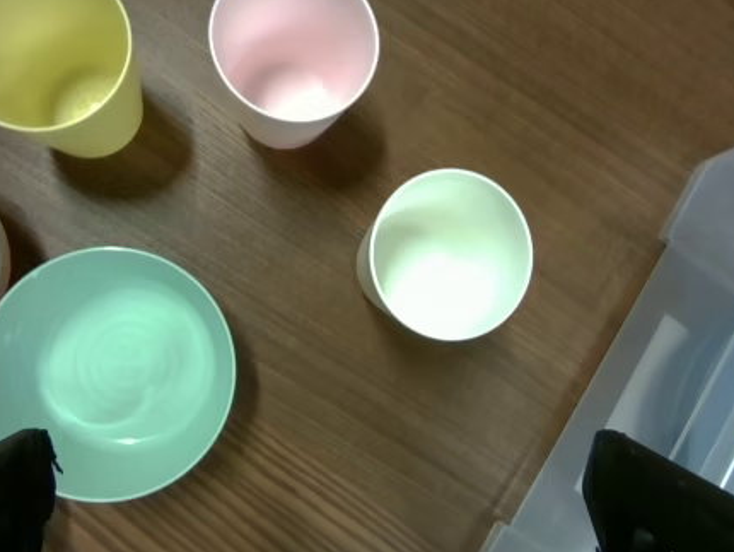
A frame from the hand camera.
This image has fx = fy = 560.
Seen from the wrist camera, if a straight sideways move brings the gripper against the yellow cup at (40, 64), which side of the yellow cup at (40, 64), right or left, stays untouched?
left
After a quarter turn to the right, which edge would the yellow cup at (40, 64) be closer to, the top or bottom?
top
